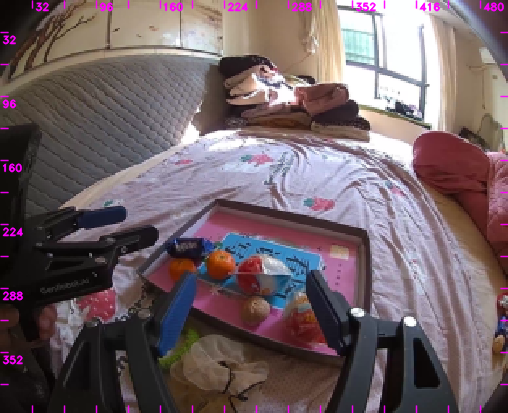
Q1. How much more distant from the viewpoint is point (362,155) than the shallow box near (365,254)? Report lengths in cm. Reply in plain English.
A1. Around 39.4 centimeters, I think.

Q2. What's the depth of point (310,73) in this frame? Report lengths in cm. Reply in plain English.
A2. Somewhere near 194.6 centimeters.

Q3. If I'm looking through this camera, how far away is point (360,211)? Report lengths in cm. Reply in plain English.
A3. Maybe 39.0 centimeters.

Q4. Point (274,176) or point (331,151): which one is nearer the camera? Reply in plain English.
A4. point (274,176)

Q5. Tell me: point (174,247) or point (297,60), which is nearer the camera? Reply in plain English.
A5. Point (174,247) is nearer the lens.

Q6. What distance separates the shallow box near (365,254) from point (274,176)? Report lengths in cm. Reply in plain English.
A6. approx 33.0 centimeters

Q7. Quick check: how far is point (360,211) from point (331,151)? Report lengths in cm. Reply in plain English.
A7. Best guess: 40.6 centimeters.

